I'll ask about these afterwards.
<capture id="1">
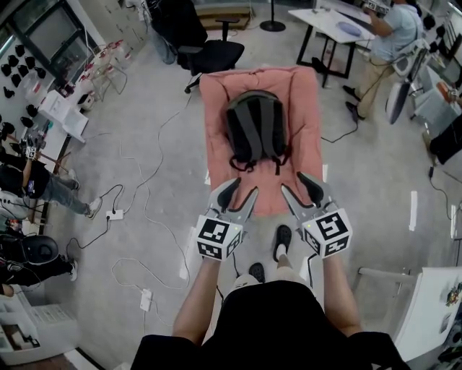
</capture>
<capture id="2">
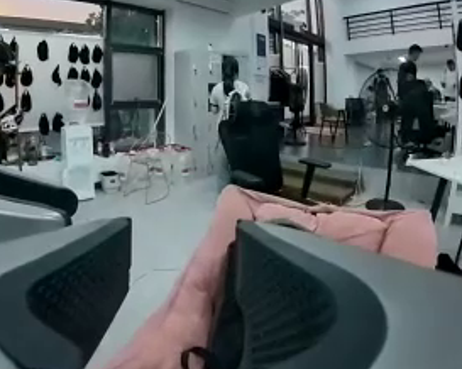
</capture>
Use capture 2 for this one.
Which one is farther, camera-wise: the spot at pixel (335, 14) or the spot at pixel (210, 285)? The spot at pixel (335, 14)
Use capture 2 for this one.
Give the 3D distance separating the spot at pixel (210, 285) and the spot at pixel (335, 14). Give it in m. Approx. 8.4 metres
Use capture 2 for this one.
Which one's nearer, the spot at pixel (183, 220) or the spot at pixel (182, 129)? The spot at pixel (183, 220)
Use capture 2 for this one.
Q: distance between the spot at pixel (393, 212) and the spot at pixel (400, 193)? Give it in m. Approx. 2.8 metres
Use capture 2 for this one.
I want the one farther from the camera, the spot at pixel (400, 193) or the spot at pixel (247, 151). The spot at pixel (400, 193)
